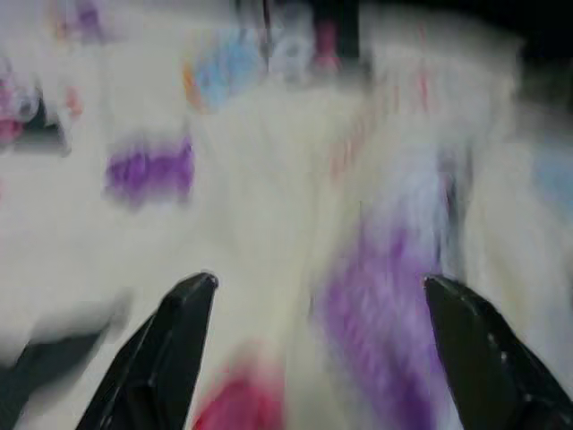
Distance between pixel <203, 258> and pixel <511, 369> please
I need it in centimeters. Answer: The direct distance between pixel <203, 258> and pixel <511, 369> works out to 28.7 cm.
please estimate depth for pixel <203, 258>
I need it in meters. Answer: The camera sees pixel <203, 258> at a depth of 0.330 m.
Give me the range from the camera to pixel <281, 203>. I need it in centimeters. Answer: Seen from the camera, pixel <281, 203> lies at a depth of 35.1 cm.
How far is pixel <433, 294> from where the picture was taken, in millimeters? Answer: Pixel <433, 294> has a depth from the camera of 110 mm.
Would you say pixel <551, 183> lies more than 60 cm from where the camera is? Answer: No
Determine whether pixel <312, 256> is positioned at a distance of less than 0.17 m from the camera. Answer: No
